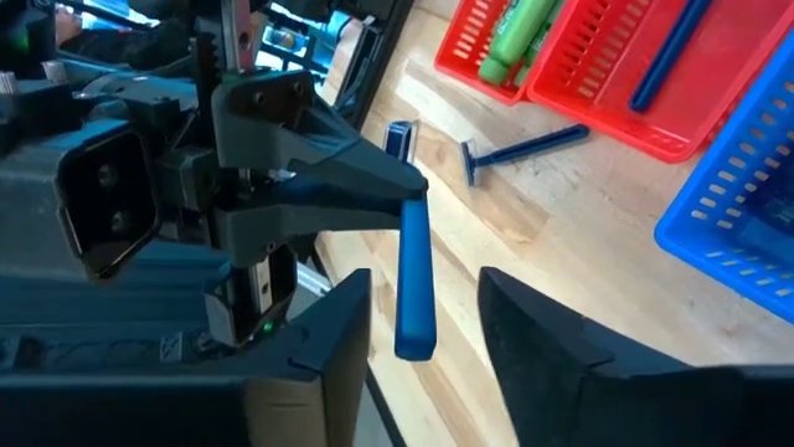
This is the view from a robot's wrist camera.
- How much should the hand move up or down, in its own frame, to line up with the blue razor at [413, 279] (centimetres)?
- up: 0.3 cm
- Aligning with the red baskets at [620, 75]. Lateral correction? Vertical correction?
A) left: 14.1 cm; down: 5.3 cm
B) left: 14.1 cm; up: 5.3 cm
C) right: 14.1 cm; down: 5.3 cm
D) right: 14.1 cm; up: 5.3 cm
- D) right: 14.1 cm; up: 5.3 cm
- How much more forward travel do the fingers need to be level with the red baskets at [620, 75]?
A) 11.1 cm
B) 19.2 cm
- B) 19.2 cm
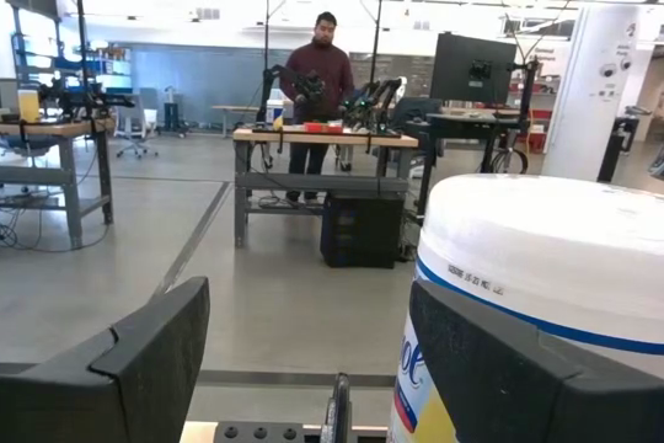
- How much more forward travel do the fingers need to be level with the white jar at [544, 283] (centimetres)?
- 1.7 cm
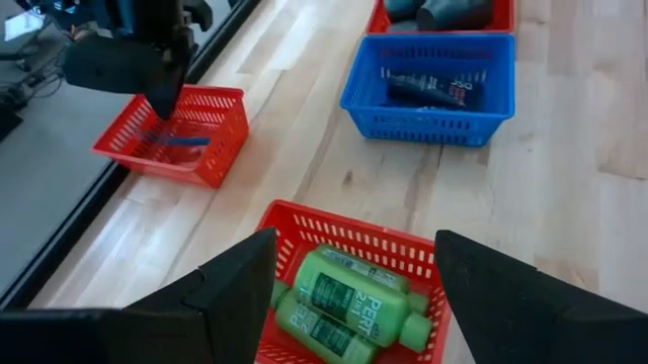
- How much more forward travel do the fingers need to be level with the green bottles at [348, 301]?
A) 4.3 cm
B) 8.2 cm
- B) 8.2 cm
